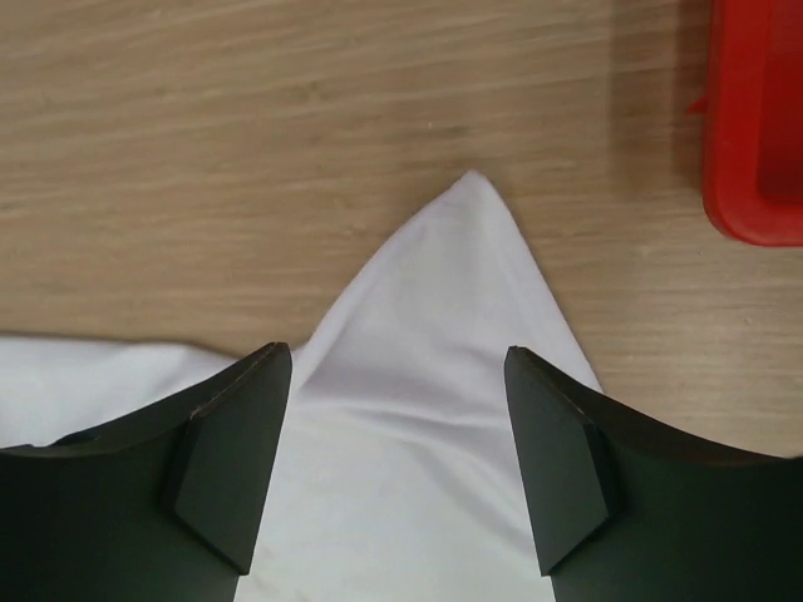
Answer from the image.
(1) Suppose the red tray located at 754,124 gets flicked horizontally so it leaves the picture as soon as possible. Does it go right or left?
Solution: Right.
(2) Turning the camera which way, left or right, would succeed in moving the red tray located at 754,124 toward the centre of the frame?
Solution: Right.
